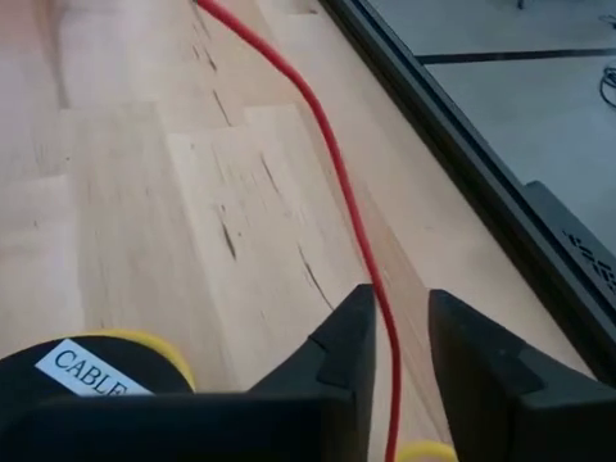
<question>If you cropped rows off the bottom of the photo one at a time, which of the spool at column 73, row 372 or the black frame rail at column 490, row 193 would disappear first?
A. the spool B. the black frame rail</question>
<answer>A. the spool</answer>
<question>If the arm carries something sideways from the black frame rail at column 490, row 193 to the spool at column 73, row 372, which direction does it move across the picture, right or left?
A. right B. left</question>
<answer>B. left</answer>
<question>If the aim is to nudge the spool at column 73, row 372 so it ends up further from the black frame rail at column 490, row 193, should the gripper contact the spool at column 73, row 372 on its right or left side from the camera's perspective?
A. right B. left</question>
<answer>A. right</answer>
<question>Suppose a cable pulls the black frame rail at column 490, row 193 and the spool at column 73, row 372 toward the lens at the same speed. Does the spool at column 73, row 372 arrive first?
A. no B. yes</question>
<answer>B. yes</answer>
